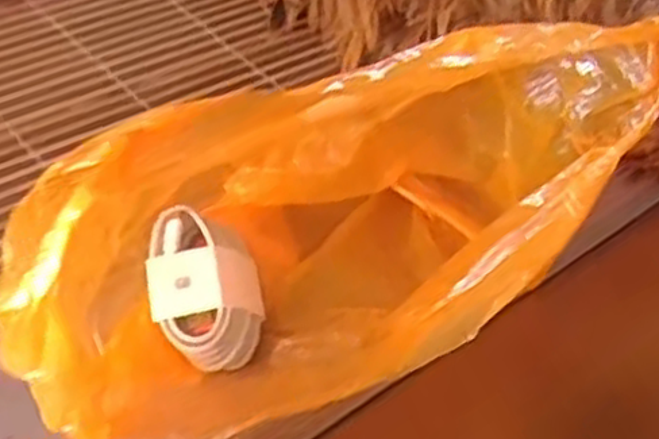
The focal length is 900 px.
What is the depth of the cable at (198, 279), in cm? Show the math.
Edge pixels: (202, 216), (202, 371)
Physical size ≈ 8.2 cm
Size in the image = 371 − 216 = 155 px
Distance = focal length × physical size ÷ size in the image = 900 × 8.2 ÷ 155 = 47.6 cm
